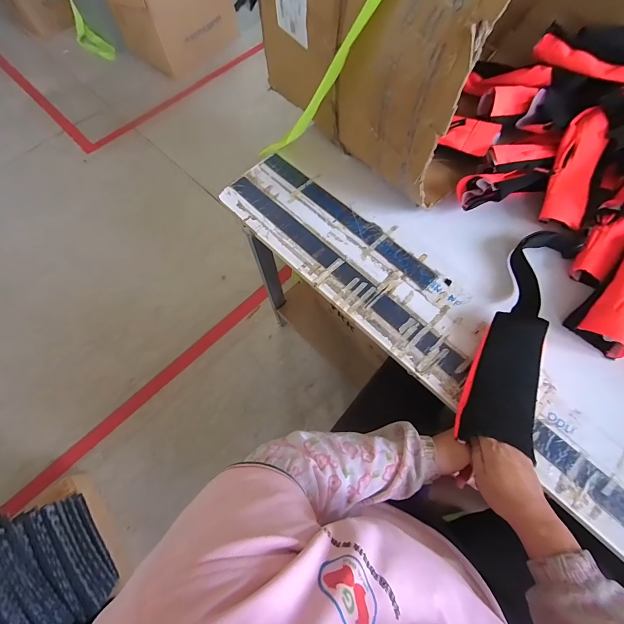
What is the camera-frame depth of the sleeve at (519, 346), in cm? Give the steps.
Edges: (540, 230), (497, 441)
Actual span across the line of sight ≈ 34.6 cm
Span in the image = √((540 - 497)² + (441 - 230)²) = 215 px
Focal length ≈ 330 px
Depth = focal length · actual span / span in the image = 330 · 34.6 / 215 = 53.1 cm
